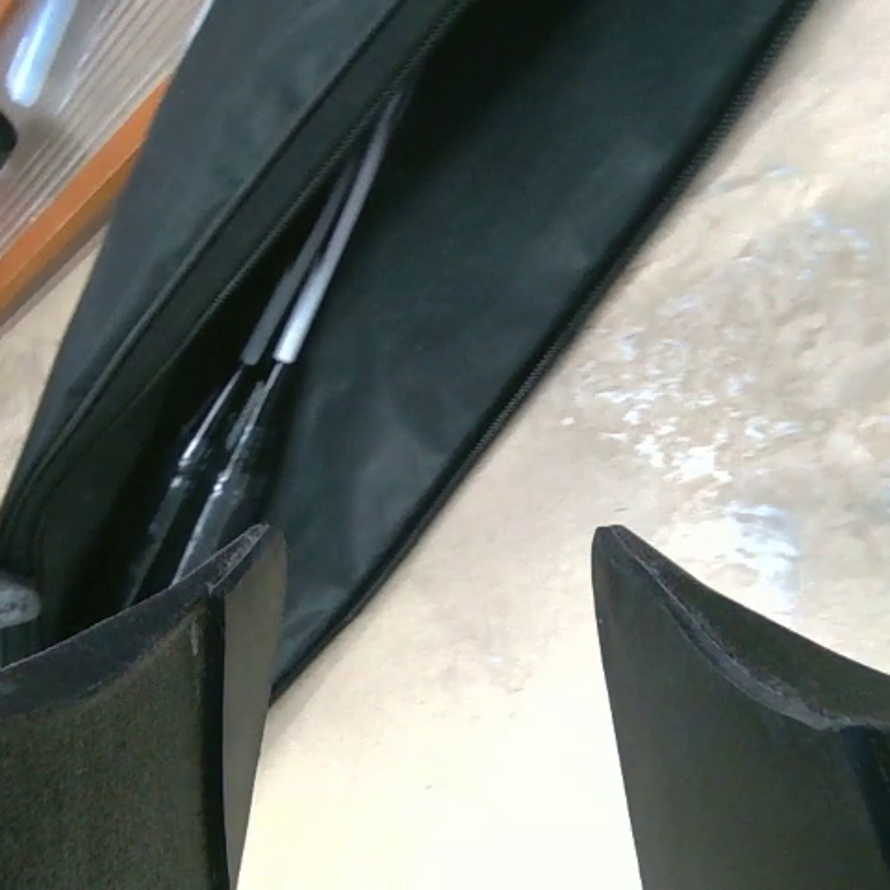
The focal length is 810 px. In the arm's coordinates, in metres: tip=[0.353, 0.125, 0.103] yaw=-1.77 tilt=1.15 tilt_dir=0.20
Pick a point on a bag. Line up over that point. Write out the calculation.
Bag: at (577, 97)
Going straight down, the gripper lands at: (663, 539)
Error right in the picture ≈ -0.017 m
Error up in the picture ≈ 0.128 m
Picture right, in the arm's axes = (cos(yaw), sin(yaw)) = (cos(-1.77), sin(-1.77)) = (-0.198, -0.980)
Picture up, in the arm's axes = (-sin(yaw), cos(yaw)) = (0.980, -0.198)
Move = error right × picture right + error up × picture up = -0.017 × (-0.198, -0.980) + 0.128 × (0.980, -0.198) = (0.129, -0.009) m
Target = tip + move = (0.353, 0.125) + (0.129, -0.009) = (0.482, 0.116) m
Length of the move = √(0.129² + (-0.009)²) = 0.129 m
Lined up before the move (within 0.02 m)? 0.129 ≥ 0.02, so no
